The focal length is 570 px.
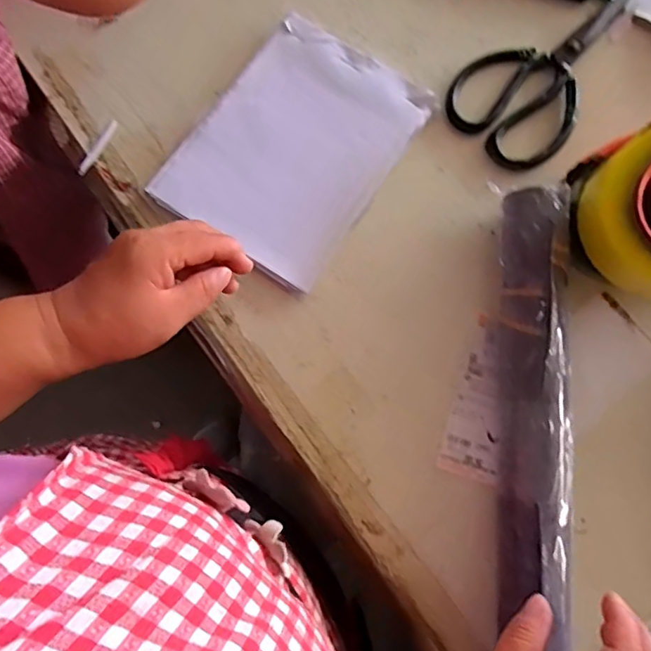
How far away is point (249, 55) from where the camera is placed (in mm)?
500

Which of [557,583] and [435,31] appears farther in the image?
[435,31]

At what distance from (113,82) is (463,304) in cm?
36.5

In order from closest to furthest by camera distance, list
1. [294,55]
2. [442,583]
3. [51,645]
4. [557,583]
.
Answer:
1. [51,645]
2. [557,583]
3. [442,583]
4. [294,55]

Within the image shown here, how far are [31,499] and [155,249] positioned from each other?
161 mm

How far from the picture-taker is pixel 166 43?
494 millimetres

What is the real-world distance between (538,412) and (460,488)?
86mm

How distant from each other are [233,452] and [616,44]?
95.5 cm

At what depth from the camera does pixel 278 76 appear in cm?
48.4

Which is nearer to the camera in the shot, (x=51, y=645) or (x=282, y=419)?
(x=51, y=645)

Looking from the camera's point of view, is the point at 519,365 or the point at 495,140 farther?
the point at 495,140

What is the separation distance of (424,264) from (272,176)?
0.502ft

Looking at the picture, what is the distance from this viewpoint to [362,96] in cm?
48.8

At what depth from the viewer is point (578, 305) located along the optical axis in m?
0.475

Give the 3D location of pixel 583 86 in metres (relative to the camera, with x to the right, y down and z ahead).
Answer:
(0.229, -0.212, 0.500)

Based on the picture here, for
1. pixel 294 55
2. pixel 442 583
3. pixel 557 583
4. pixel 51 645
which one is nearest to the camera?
pixel 51 645

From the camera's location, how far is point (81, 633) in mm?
192

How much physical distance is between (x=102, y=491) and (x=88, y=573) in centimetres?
4.5

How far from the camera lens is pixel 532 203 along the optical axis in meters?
0.442

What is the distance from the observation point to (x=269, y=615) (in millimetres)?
254

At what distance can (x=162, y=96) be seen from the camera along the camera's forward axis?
491 millimetres

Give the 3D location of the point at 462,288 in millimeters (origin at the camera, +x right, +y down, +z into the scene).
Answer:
(114, -31, 473)

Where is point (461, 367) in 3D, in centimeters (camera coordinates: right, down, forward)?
(11.0, 3.4, 46.1)
